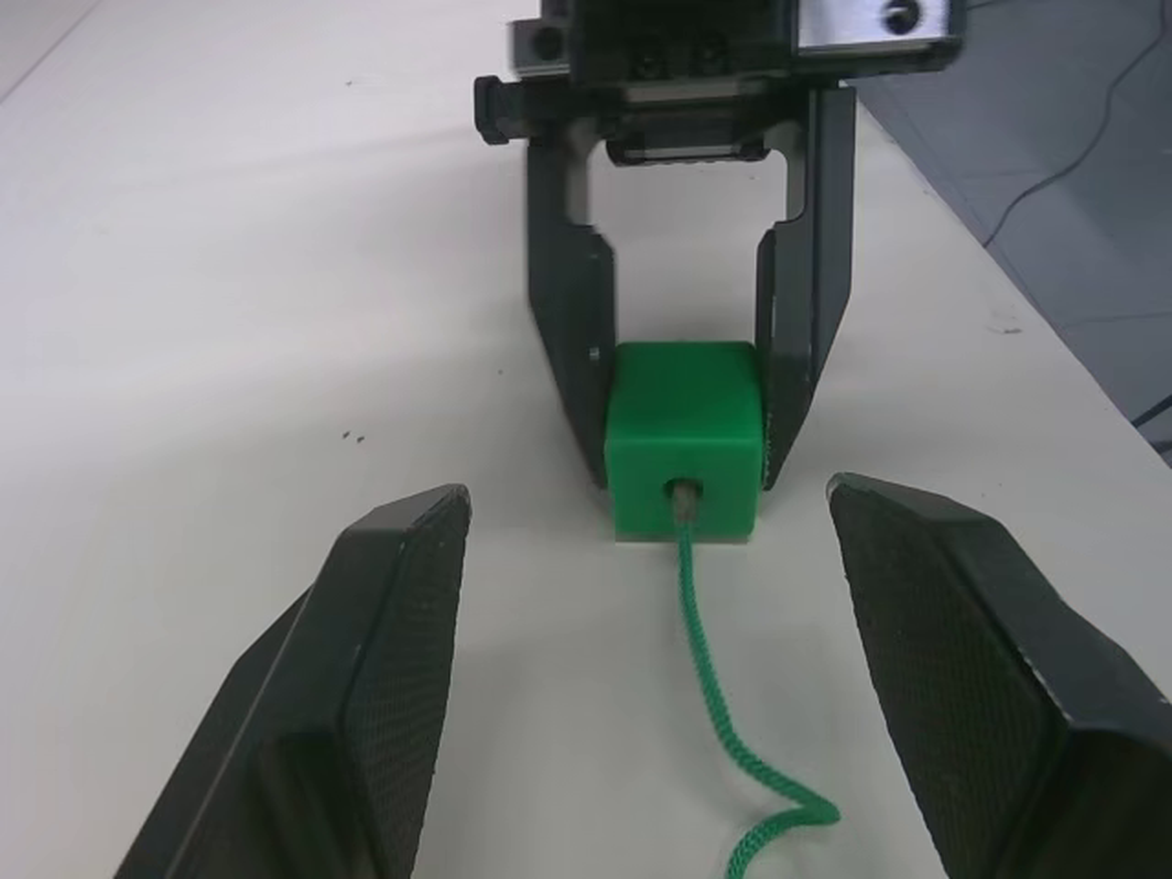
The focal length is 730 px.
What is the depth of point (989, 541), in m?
0.070
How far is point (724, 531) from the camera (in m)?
0.146
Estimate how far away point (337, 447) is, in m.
0.180
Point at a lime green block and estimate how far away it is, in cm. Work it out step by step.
Position in the image: (685, 398)
Edge pixels: (607, 441), (762, 441)
Size in pixels = 762 - 607 = 155 px
Actual size ~ 2.8 cm
Depth = focal length * actual size / size in pixels = 730 * 2.8 / 155 = 13.2 cm
